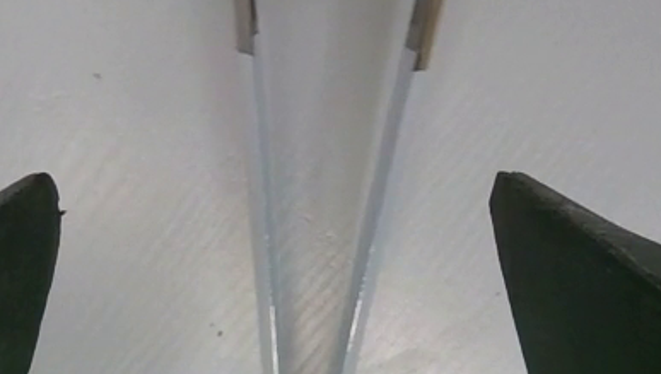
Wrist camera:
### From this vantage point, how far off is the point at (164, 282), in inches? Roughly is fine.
~9 inches

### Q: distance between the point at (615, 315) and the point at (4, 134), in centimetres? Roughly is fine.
~18 centimetres

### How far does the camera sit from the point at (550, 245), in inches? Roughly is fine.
~5 inches

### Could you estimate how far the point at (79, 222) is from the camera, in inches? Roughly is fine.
~9 inches

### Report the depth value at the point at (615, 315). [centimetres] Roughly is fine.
~10 centimetres

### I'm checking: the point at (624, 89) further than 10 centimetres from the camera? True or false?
True

